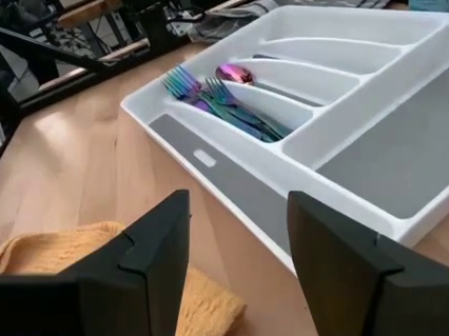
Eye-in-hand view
Tell me which way, left or right, the TCP should go for the white tray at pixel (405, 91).
Answer: right
What's the approach-axis offset to the white tray from the fingertips, in mm? Number only.
Answer: 244
